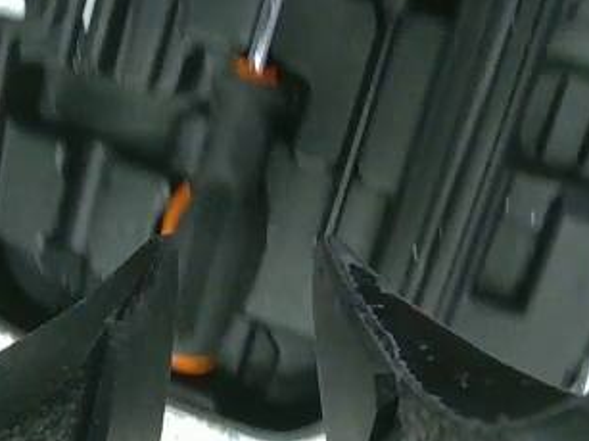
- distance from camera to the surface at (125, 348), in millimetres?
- 92 mm.
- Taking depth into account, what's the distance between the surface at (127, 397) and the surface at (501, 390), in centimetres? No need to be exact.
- 4 cm.
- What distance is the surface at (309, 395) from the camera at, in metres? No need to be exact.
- 0.25 m.
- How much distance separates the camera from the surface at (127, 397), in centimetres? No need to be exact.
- 9 cm.
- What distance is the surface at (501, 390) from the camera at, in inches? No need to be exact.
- 3 in.
